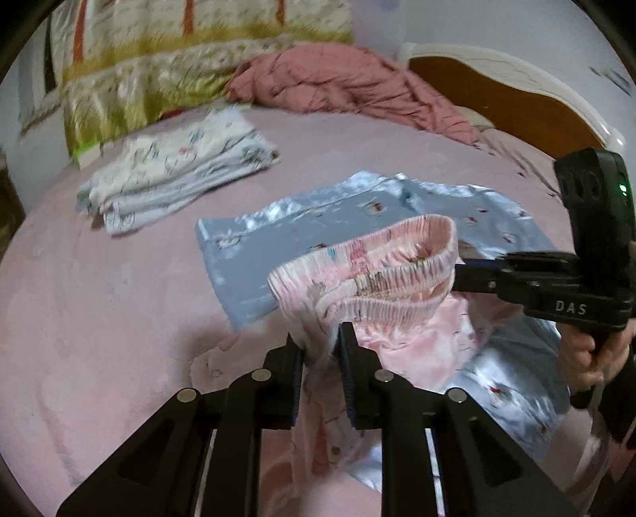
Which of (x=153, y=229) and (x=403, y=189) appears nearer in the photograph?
(x=153, y=229)

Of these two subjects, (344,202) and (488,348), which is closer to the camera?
(488,348)

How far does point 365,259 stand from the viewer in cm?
13.1

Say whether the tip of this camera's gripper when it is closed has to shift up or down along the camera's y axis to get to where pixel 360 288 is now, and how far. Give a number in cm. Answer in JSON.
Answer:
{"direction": "up", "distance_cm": 2.4}

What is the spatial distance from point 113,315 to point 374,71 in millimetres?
1094

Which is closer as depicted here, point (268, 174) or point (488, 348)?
point (488, 348)

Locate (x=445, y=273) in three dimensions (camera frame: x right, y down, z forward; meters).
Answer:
(0.075, 0.004, 0.128)

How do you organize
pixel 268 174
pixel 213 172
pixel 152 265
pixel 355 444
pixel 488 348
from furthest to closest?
pixel 268 174, pixel 213 172, pixel 152 265, pixel 488 348, pixel 355 444

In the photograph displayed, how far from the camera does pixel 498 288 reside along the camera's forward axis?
122 millimetres

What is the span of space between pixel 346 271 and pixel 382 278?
20 millimetres

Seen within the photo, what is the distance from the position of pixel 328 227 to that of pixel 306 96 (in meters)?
0.719

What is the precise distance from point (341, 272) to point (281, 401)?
0.242 feet

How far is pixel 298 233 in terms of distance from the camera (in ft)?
0.892

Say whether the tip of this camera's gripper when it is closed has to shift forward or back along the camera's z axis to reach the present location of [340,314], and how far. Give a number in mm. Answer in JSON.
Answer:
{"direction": "back", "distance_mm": 21}

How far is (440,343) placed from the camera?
131mm

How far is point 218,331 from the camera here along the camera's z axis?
0.184 m

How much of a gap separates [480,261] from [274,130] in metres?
0.600

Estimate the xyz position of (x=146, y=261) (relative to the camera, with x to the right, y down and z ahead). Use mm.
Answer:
(-196, -4, 231)

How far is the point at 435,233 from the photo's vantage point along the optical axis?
13.7cm

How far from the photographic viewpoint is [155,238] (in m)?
0.259

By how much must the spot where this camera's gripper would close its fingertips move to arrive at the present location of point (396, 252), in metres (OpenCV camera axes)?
(0.046, -0.042, 0.003)

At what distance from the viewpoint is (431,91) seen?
739 millimetres

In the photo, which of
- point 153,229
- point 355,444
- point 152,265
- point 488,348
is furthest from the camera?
point 153,229

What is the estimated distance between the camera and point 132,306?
0.621 ft

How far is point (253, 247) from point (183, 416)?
0.207 m

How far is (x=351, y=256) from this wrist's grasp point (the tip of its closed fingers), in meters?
0.044

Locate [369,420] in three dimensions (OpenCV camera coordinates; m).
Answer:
(0.017, 0.049, 0.064)
